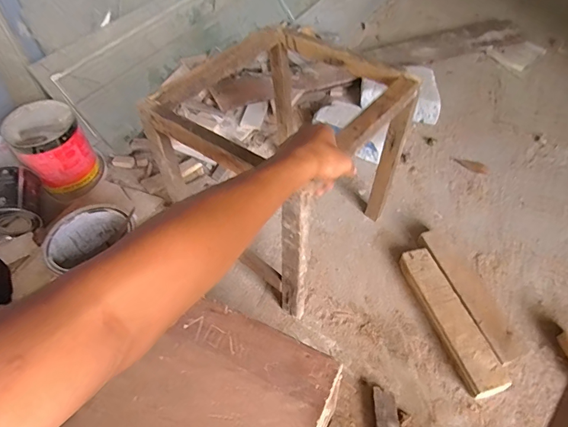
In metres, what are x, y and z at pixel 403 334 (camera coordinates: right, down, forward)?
(0.210, 0.213, 0.690)

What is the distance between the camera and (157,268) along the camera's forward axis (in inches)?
10.03

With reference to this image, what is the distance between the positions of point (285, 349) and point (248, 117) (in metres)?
0.754

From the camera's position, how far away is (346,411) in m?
0.612

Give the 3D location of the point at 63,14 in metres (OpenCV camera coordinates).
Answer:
(-0.543, -0.490, 0.966)

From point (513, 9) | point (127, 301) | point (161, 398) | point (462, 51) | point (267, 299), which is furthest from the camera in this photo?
point (513, 9)

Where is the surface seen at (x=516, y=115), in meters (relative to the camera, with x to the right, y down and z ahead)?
(0.637, -0.268, 1.072)

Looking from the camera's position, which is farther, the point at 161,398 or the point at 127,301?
the point at 161,398

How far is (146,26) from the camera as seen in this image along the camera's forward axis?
43.15 inches

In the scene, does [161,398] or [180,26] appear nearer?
[161,398]

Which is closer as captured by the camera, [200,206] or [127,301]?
[127,301]

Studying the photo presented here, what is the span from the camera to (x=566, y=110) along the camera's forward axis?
1.072 metres

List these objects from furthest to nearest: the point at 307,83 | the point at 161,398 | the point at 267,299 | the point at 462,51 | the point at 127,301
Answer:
the point at 462,51 > the point at 307,83 > the point at 267,299 > the point at 161,398 > the point at 127,301

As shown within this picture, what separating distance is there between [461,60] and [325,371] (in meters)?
1.145

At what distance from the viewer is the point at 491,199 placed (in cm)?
87.6

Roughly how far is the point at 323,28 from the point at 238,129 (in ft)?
2.090

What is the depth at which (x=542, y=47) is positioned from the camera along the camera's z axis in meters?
1.266

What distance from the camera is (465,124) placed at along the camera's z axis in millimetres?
1046

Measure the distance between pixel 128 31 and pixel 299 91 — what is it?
1.605 ft

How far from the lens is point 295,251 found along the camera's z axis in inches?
21.95

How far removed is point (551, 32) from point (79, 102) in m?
1.518

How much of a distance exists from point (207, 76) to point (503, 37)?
112.5 cm

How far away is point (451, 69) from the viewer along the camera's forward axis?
3.958 ft
